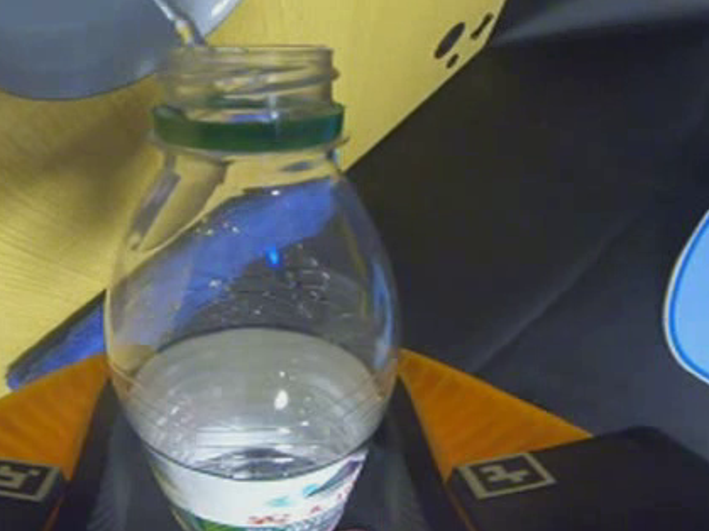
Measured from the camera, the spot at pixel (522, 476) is 8.7cm away.
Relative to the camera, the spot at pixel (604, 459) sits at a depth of 9.0cm.
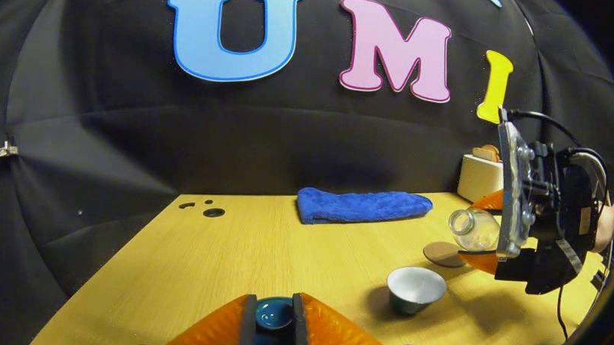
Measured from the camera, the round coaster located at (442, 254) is 38.9cm away.
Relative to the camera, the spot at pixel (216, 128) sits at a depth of 54.3cm.
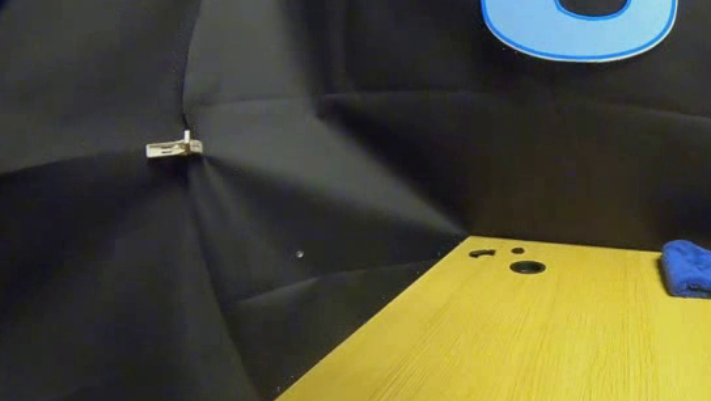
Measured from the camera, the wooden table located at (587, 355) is 32.3cm away.
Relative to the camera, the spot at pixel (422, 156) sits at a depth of 69.6cm.
